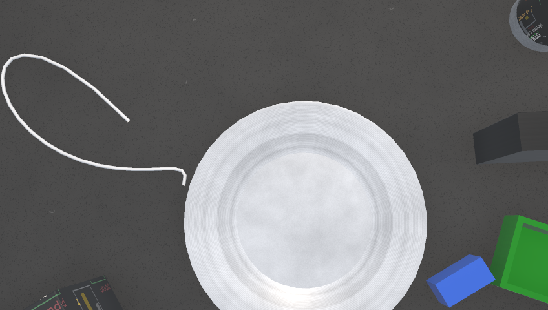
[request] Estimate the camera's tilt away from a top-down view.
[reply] Around 8°
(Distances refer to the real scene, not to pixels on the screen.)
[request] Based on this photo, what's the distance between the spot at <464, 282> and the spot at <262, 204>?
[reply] Around 19cm
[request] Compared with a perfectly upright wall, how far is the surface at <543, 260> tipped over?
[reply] Around 90°
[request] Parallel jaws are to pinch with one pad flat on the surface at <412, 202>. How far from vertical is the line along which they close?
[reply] Around 15°
